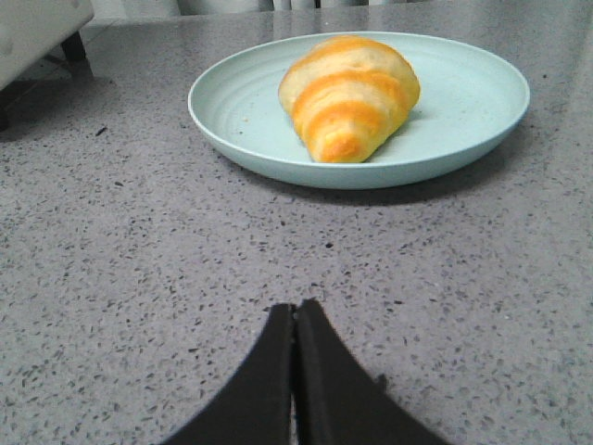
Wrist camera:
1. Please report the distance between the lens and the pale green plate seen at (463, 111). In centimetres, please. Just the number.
28.6
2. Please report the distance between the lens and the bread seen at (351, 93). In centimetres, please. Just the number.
24.3
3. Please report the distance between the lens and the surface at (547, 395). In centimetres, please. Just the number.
14.3
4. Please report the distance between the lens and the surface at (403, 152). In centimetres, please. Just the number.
25.7
